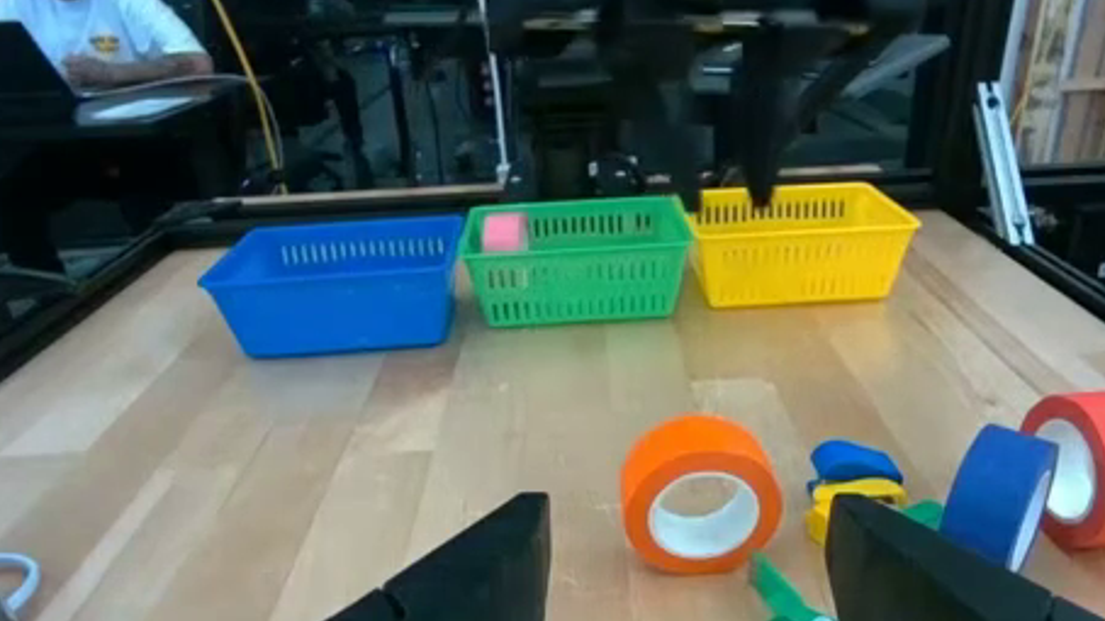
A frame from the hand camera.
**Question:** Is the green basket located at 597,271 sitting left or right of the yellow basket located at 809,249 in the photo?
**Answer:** left

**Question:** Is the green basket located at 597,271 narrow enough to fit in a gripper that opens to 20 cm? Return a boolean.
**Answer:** true

